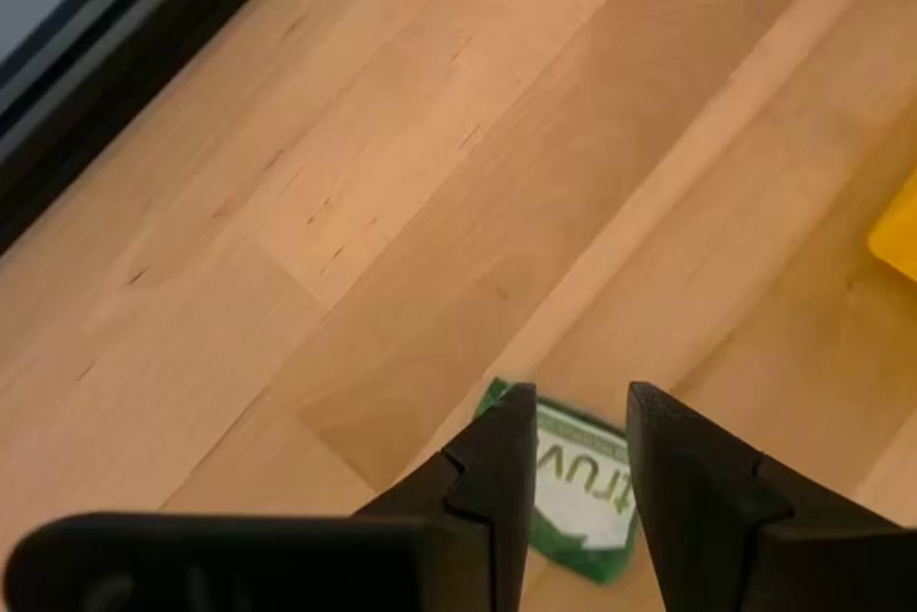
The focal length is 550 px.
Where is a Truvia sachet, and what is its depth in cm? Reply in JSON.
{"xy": [581, 490], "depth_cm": 14.1}
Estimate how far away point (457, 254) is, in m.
0.155
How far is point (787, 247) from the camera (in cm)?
15.0
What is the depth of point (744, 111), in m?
0.158
